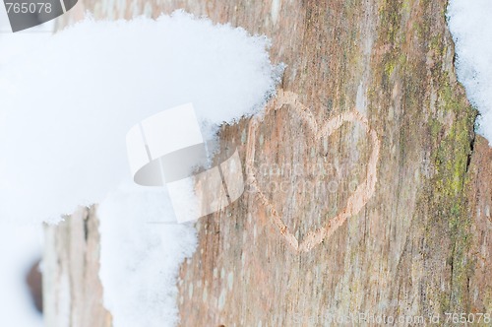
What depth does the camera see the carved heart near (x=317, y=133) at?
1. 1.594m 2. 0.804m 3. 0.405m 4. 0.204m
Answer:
3
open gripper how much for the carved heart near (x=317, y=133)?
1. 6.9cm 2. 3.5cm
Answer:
1
